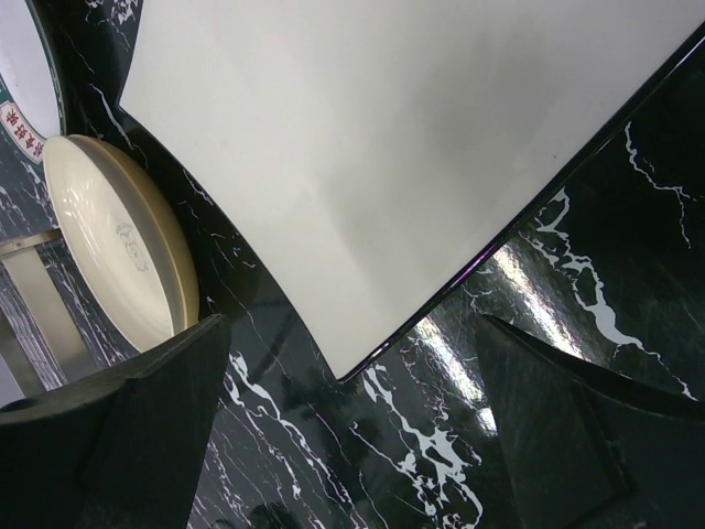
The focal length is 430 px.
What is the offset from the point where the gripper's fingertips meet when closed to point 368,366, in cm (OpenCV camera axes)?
(0.9, 3.9, 11.1)

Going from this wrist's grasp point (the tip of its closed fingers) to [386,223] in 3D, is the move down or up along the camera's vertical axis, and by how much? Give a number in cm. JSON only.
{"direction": "up", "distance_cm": 4.1}

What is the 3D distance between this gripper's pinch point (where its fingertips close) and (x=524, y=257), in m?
0.078

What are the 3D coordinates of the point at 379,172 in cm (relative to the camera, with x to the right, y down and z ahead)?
(1.0, -4.4, 19.5)

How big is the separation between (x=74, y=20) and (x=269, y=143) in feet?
0.728

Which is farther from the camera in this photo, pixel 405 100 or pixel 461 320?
pixel 461 320

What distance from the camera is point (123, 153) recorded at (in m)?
0.316

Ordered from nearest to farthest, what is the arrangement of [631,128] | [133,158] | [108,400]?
1. [108,400]
2. [631,128]
3. [133,158]

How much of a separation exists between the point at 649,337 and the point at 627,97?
0.085 m

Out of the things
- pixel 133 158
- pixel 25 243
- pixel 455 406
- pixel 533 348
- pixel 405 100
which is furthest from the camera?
pixel 25 243

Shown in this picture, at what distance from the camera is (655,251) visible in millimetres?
145

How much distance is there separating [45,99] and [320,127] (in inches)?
13.04

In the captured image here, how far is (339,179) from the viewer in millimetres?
210

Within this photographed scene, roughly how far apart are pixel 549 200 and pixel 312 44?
4.81 inches

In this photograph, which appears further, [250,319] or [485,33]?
[250,319]

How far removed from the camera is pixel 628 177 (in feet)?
0.464

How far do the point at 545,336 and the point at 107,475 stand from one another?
16.3 cm

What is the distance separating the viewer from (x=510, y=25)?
143 mm

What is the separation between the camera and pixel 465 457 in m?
0.239

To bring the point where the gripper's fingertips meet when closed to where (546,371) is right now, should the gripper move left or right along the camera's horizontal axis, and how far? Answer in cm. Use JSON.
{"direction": "right", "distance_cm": 4.4}

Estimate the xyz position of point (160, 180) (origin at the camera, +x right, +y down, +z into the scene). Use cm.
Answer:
(-15.0, -6.8, 32.8)

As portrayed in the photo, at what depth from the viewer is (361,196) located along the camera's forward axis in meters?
0.206

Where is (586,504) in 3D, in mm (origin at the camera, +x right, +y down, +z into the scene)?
(43, 44, 79)

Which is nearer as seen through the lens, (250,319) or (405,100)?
(405,100)

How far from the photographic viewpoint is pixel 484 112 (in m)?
0.158

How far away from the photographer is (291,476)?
383 millimetres

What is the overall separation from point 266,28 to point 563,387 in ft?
0.655
